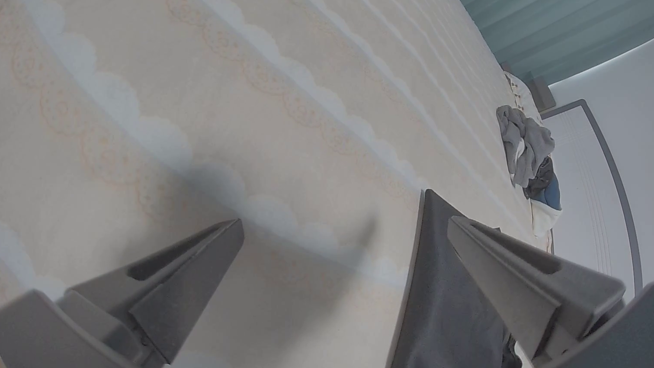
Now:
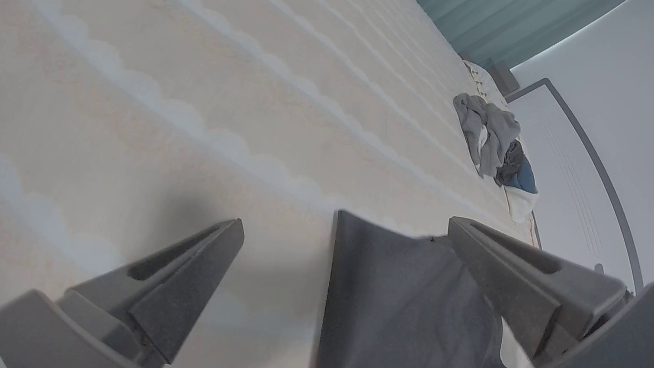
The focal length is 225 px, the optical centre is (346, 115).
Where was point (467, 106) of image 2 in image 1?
[508, 118]
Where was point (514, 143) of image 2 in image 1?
[546, 159]
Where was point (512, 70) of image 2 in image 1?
[550, 87]
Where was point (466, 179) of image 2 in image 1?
[503, 185]
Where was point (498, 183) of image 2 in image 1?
[526, 195]
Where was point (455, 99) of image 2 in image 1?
[498, 110]
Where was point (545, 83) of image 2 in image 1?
[581, 104]
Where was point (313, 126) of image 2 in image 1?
[409, 121]
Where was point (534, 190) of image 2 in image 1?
[558, 207]
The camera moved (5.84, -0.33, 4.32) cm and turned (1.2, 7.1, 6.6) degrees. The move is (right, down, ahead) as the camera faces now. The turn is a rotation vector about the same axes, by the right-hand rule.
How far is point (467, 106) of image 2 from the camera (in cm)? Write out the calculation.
Same point in image 1: (508, 118)
Lens distortion: too large to triangulate
Estimated depth ≈ 54.0 cm
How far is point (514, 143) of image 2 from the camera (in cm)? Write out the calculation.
Same point in image 1: (546, 159)
Lens distortion: too large to triangulate
Estimated depth ≈ 58.6 cm
